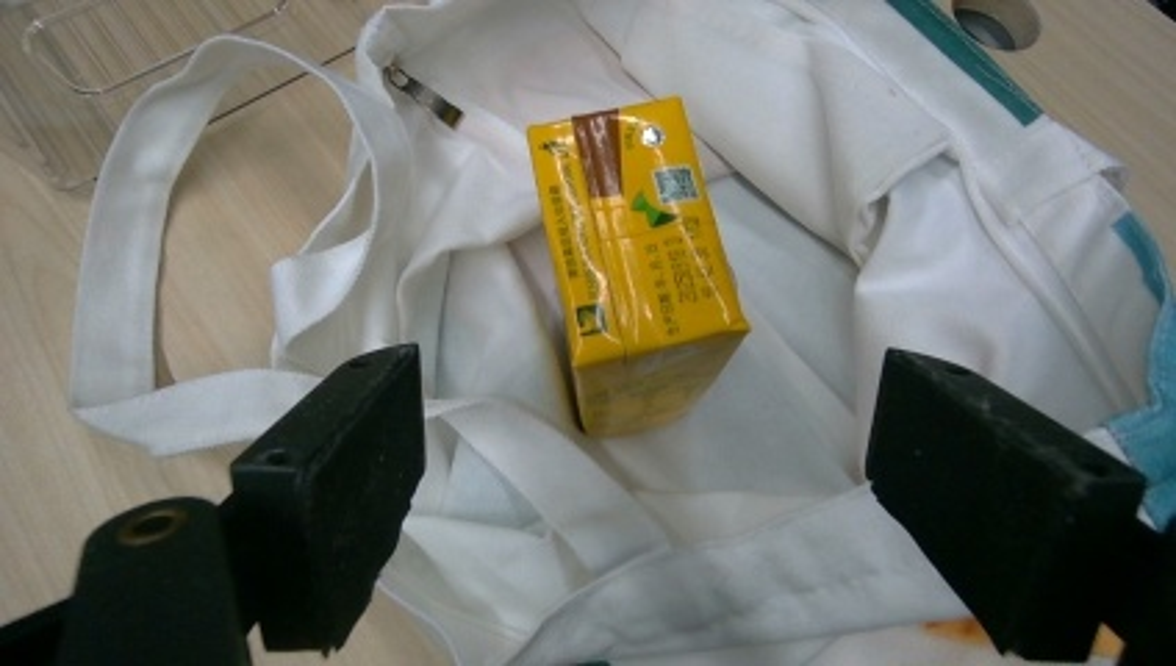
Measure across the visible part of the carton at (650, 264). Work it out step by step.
Physical size ~ 3.8 cm
Opposite edges: (558, 283), (721, 251)
Size in the image = sqrt((721 - 558)**2 + (283 - 251)**2) = 166 px
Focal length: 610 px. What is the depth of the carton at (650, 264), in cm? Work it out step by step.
Distance = focal length * physical size / size in the image = 610 * 3.8 / 166 = 14.0 cm
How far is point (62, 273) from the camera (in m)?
0.236
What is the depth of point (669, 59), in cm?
25.2
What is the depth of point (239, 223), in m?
0.249
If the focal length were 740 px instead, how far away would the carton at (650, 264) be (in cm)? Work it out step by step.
Distance = focal length * physical size / size in the image = 740 * 3.8 / 166 = 16.9 cm
